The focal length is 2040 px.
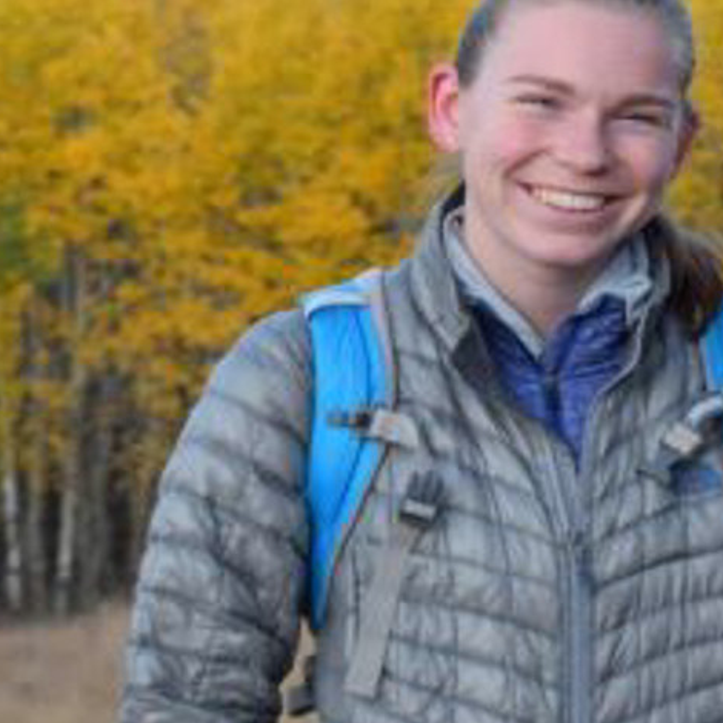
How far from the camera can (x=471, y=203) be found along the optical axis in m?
2.28

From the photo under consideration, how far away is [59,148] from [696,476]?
24411mm

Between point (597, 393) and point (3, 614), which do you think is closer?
point (597, 393)

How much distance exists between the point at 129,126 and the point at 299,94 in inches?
91.0

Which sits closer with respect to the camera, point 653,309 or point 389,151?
point 653,309

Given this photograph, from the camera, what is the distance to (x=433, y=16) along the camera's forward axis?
91.8 feet

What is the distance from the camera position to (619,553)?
2133 millimetres

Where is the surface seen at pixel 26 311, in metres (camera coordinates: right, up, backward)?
(-5.06, 0.76, -30.85)

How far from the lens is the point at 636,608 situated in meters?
2.14

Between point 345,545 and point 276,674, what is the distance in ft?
0.66

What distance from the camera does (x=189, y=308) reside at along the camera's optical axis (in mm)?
26257

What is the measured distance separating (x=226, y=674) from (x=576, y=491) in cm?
42

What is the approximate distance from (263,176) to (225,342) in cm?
226

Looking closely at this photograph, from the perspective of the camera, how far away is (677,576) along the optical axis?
2174 millimetres

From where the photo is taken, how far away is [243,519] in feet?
7.04

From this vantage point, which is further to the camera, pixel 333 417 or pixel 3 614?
pixel 3 614

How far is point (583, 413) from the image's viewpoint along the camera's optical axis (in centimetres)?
221

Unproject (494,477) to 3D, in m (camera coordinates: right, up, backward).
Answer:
(0.14, -0.12, -2.13)

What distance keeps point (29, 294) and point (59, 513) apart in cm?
1118

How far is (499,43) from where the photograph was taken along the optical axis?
87.4 inches

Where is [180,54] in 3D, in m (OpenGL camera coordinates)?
(-3.39, 5.76, -38.22)
